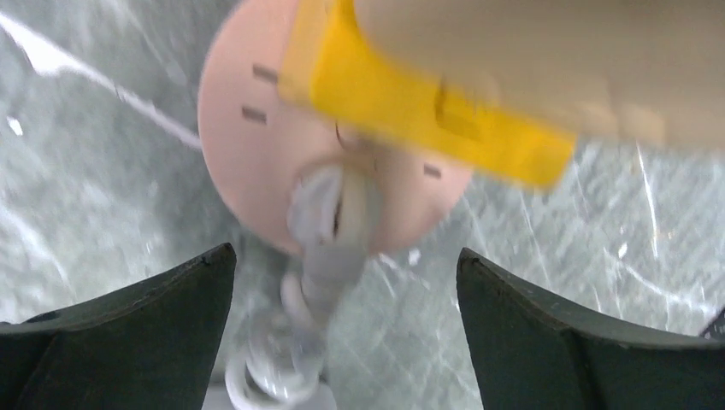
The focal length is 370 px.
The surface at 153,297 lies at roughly nine centimetres from the camera.
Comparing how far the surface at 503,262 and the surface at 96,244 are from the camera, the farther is the surface at 503,262.
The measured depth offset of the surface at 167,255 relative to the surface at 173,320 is five centimetres.
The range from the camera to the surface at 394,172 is fourteen centimetres.
